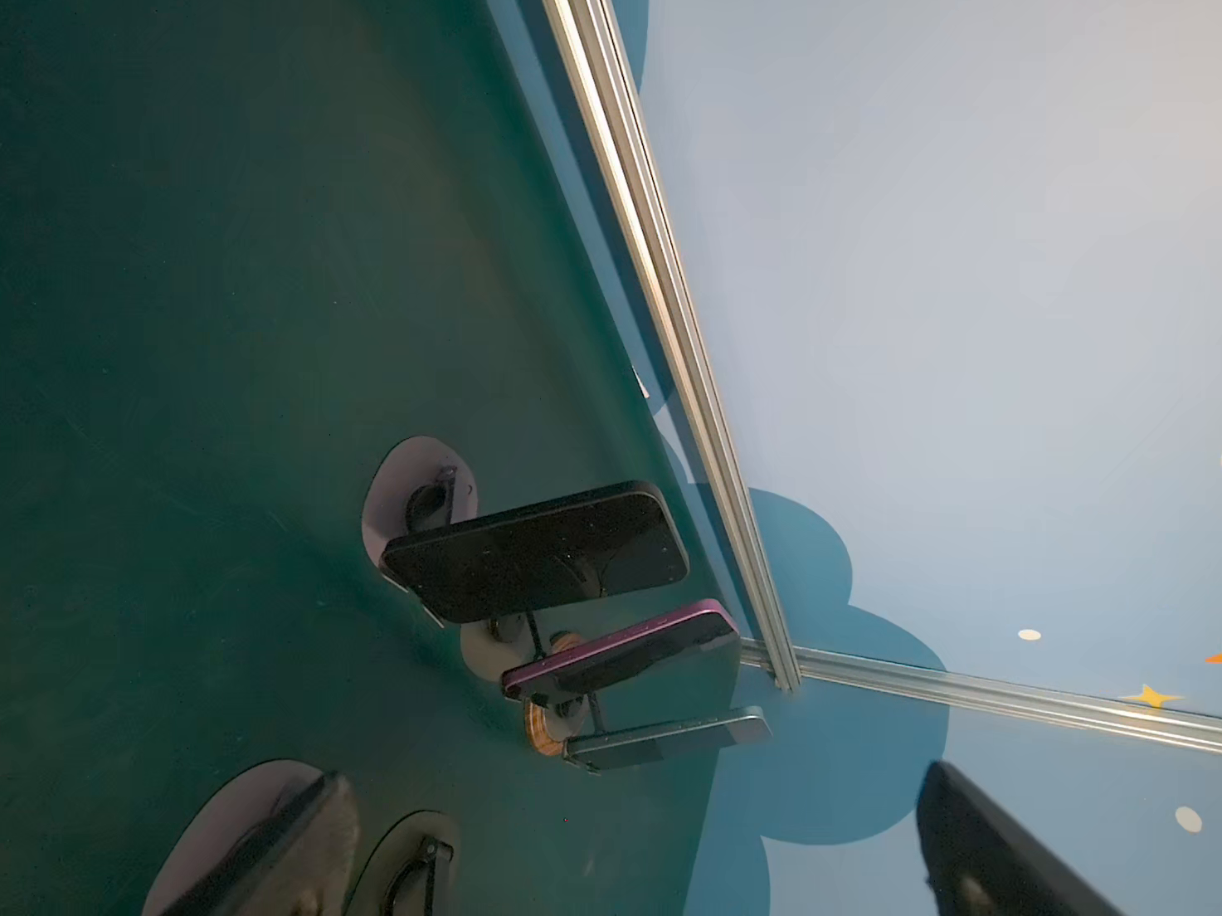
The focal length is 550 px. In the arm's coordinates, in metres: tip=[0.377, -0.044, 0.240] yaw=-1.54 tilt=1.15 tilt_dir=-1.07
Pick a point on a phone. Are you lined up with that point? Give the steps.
Phone: at (595, 544)
Where the gripper would land if it went straight down: (48, 623)
Offset right in the picture ≈ 0.146 m
Offset up in the picture ≈ 0.011 m
Picture right, in the arm's axes = (cos(yaw), sin(yaw)) = (cos(-1.54), sin(-1.54)) = (0.031, -1.000)
Picture up, in the arm's axes = (-sin(yaw), cos(yaw)) = (1.000, 0.031)
Move = offset right × picture right + offset up × picture up = 0.146 × (0.031, -1.000) + 0.011 × (1.000, 0.031) = (0.016, -0.146) m
Target = tip + move = (0.377, -0.044) + (0.016, -0.146) = (0.393, -0.190) m
Distance to move = √(0.016² + (-0.146)²) = 0.147 m
Lined up (within 0.02 m)? 0.147 ≥ 0.02, so no
